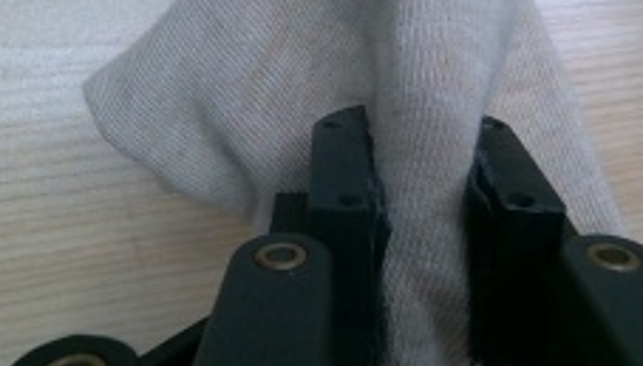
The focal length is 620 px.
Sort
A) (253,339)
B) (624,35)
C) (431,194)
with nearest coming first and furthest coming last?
1. (253,339)
2. (431,194)
3. (624,35)

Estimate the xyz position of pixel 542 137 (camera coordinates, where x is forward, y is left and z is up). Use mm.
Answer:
(122, -45, 9)

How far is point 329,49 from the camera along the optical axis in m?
0.12

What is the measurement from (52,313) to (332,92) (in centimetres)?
8.5

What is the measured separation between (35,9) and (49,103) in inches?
0.88

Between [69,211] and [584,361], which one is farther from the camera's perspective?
[69,211]

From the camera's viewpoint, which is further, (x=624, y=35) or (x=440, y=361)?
(x=624, y=35)

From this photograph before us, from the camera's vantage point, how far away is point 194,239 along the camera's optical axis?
0.15 metres

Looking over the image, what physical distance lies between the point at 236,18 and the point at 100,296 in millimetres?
74

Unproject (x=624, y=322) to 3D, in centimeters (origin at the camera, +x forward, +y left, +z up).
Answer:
(6.2, -3.1, -1.4)

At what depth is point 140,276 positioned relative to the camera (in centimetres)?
14.9

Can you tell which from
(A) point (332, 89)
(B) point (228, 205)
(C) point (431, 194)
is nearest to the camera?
(C) point (431, 194)

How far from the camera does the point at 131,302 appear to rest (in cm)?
14.8

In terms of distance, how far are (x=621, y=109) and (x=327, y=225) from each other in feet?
0.39

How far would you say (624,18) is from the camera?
16.4 cm

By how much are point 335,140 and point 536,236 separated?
0.04 metres

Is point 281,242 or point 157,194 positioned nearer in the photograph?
point 281,242

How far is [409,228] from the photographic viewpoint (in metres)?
0.09

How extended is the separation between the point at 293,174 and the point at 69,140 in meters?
0.06

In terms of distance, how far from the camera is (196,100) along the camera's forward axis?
0.13 meters

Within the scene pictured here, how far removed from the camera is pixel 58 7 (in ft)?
0.48

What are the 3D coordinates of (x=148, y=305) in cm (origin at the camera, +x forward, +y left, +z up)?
(14.9, 4.1, -2.9)

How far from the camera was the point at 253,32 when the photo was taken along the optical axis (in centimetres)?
12.2
